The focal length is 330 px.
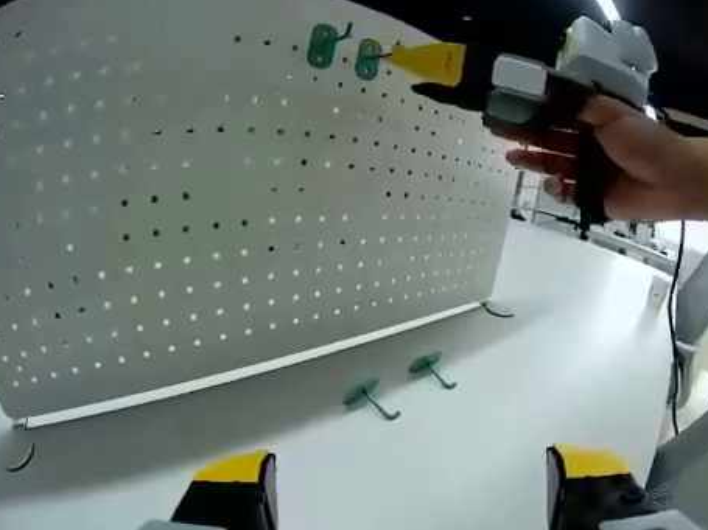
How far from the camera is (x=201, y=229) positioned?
24.9 centimetres

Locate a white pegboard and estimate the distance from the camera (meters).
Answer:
(218, 185), 0.246 meters

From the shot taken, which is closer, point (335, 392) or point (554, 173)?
point (554, 173)

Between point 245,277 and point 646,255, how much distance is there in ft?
12.468

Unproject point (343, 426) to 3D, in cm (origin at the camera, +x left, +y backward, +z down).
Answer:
(1.3, -25.9, 13.8)

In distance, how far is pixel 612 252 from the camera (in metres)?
1.391

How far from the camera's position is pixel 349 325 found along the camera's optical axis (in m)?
0.377

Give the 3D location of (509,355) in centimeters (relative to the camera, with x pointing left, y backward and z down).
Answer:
(-20.3, -38.6, 11.7)

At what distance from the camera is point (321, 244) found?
32.2 centimetres

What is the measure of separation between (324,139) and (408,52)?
0.420 ft

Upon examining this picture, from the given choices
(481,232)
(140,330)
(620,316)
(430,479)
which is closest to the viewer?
(430,479)

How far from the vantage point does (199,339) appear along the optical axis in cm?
27.4

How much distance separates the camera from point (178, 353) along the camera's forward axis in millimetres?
264

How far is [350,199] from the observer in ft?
1.064

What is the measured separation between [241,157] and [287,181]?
0.155 feet

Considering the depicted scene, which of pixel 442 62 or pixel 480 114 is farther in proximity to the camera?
pixel 480 114

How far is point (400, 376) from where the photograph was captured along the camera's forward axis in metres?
0.334

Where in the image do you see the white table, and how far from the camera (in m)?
(420, 527), 0.165 m

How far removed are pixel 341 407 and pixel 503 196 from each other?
15.60 inches
